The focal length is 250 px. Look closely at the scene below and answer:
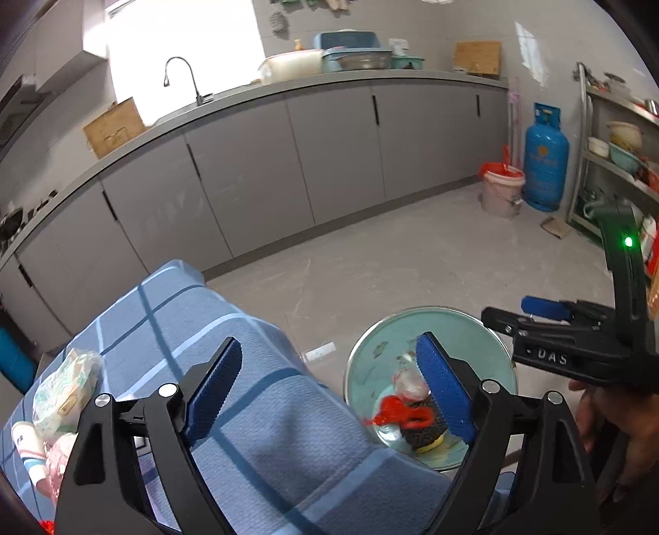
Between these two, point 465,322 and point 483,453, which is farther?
point 465,322

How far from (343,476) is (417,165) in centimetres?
141.5

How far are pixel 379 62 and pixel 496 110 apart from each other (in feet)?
3.20

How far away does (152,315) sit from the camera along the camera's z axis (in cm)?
28.8

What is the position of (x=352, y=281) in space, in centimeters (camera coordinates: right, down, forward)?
(10.4, 4.3, 101.5)

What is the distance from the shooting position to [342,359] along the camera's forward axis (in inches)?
29.76

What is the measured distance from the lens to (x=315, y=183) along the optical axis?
3.653 ft

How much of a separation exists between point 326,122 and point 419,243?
0.69 metres

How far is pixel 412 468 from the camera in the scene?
0.12 m

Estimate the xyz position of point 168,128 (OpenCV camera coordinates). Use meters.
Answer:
(-0.606, -0.544, 0.723)

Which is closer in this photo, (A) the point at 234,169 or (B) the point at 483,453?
(B) the point at 483,453

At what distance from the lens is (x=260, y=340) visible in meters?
0.24

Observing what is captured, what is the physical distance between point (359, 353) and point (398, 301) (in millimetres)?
627

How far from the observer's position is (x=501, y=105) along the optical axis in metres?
1.20

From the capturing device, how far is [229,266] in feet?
3.88

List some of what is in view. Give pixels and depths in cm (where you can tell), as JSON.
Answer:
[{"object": "blue checked cloth", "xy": [263, 416], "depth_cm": 16.8}, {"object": "overexposed window", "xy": [181, 45]}]

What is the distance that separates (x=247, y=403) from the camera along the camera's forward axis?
0.586 ft

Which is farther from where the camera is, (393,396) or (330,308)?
(330,308)
